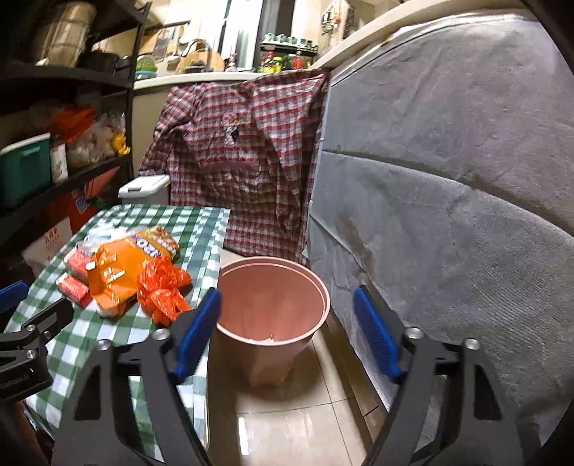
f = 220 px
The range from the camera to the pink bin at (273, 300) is 22.0 in.
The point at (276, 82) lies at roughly 24.9 in from the camera.
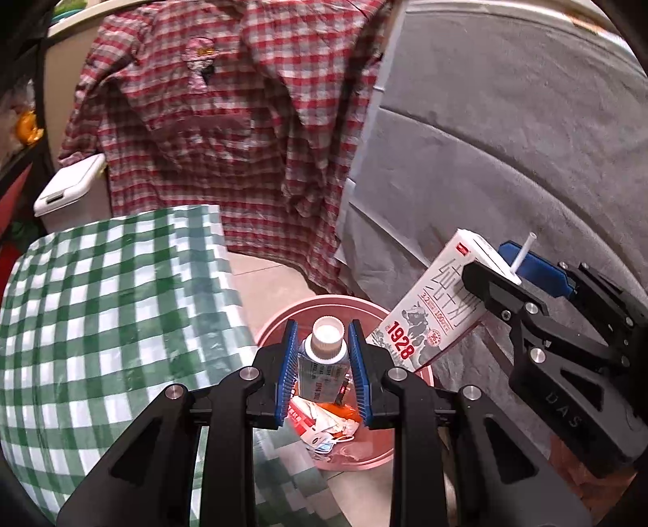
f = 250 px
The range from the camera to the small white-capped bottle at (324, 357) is 4.3 in.
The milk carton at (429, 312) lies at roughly 5.9 in from the camera.
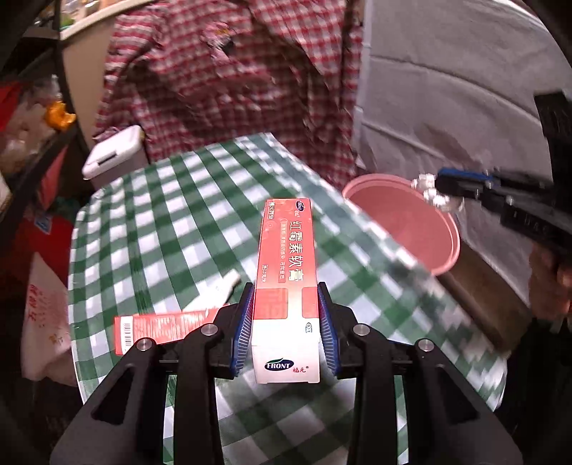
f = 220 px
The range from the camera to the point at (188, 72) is 19.8 in.
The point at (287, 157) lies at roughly 16.4 in from the camera.
